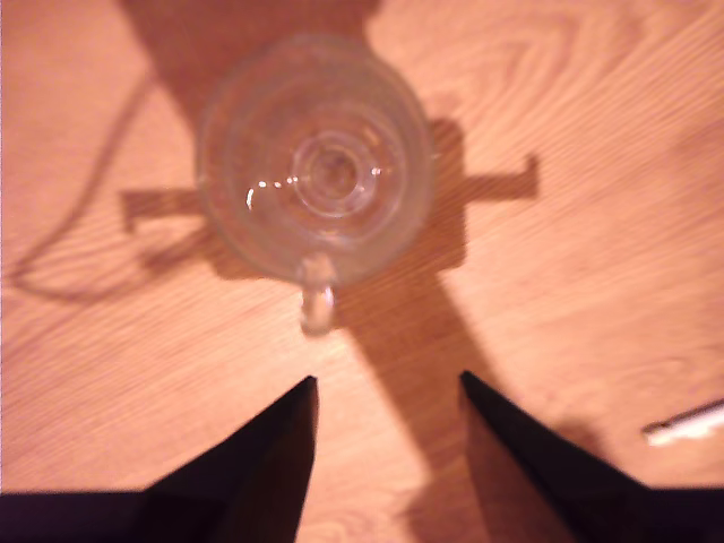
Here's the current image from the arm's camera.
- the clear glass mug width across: 11.3 centimeters
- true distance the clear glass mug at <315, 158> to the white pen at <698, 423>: 23.5 centimeters
